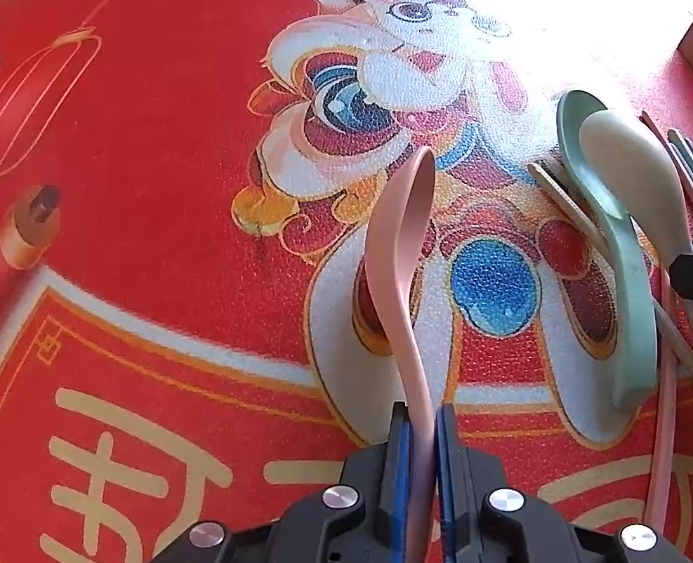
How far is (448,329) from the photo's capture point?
14.2 centimetres

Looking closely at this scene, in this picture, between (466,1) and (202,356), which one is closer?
(202,356)

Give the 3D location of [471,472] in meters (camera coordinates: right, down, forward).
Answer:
(0.026, 0.042, 0.085)

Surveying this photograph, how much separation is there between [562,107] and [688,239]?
0.274 ft

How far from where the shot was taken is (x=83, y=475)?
11.7cm

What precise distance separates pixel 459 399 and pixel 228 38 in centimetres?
22.8

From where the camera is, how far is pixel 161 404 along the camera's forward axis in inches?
5.11

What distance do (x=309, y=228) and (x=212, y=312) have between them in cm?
4.6

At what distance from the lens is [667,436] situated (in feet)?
0.39

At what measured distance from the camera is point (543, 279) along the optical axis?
0.15 m

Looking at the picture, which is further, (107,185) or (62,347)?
(107,185)

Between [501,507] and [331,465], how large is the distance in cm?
6.3

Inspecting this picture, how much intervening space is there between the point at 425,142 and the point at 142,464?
6.57 inches

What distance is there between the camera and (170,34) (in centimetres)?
22.6

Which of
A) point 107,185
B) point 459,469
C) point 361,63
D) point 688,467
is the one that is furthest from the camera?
point 361,63

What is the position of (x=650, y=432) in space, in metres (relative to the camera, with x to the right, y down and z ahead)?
(0.110, 0.055, 0.123)

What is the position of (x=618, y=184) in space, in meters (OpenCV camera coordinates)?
(0.108, -0.041, 0.146)

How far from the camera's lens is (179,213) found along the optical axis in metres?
0.16

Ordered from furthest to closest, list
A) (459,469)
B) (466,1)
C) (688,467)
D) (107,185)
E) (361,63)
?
(466,1), (361,63), (107,185), (688,467), (459,469)

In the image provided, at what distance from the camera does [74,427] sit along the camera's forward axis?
0.408ft

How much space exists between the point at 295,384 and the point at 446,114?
140mm

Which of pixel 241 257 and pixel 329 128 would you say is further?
pixel 329 128

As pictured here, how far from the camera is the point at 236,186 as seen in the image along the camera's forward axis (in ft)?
0.55
